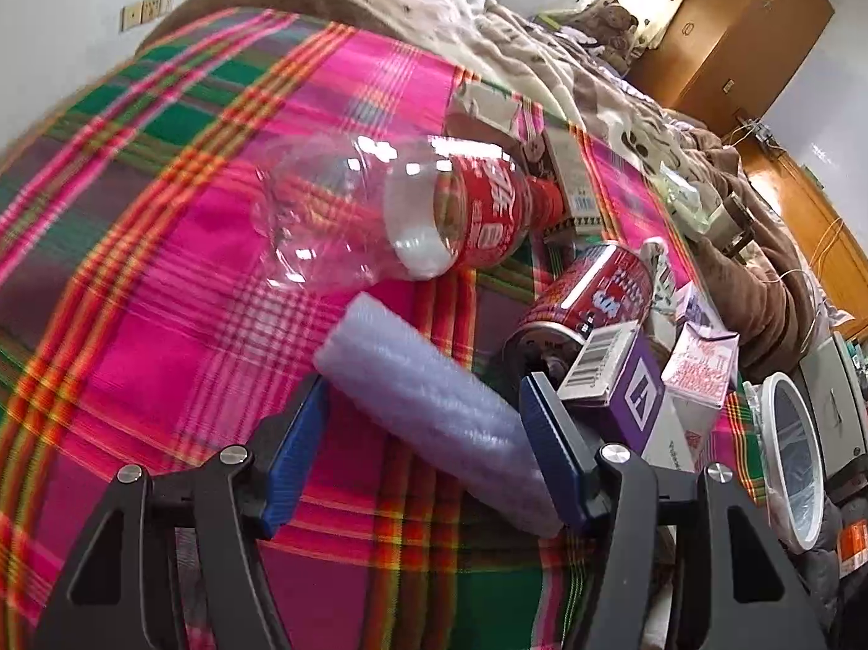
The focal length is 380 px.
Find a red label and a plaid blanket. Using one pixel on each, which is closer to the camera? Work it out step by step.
Red label: pixel (495, 205), depth ≈ 14.8 cm
Plaid blanket: pixel (110, 322), depth ≈ 10.4 cm
Depths: 10.4 < 14.8
Answer: plaid blanket
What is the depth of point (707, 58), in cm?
135.1
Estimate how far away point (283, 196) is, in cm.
11.7
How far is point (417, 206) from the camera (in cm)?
13.5
